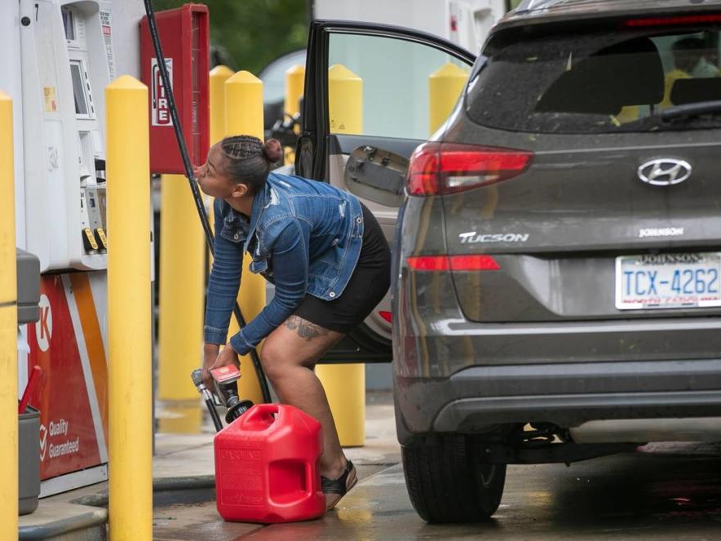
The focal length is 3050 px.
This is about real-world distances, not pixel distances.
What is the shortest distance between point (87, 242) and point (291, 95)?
10.8 m

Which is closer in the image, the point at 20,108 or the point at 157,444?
the point at 20,108

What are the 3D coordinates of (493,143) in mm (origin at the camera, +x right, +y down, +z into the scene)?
(386, -371, 8874)

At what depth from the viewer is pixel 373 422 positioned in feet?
55.3

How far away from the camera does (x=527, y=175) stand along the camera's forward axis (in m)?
8.75

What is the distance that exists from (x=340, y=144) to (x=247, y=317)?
2.78ft

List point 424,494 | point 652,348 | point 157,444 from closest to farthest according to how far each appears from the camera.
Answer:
point 652,348, point 424,494, point 157,444

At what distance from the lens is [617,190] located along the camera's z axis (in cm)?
861

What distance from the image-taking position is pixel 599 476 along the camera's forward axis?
12566 mm

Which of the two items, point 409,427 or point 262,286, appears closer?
point 409,427

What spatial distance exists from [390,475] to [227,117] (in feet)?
5.66

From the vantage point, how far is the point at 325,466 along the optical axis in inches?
447

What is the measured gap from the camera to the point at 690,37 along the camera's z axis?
29.8 ft

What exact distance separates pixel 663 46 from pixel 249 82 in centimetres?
369

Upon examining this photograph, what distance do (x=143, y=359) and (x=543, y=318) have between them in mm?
1450

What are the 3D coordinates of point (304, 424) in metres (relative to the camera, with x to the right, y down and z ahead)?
(-0.20, 0.54, 10.74)

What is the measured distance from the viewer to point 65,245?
10934mm

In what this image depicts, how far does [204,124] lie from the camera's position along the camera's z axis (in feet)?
42.5

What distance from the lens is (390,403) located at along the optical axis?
18749 millimetres

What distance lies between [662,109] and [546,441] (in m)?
1.59

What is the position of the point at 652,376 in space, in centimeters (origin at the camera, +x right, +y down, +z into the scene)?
(81, 30, 851)

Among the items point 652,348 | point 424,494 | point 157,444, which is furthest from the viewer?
point 157,444

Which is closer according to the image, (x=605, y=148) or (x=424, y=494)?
(x=605, y=148)
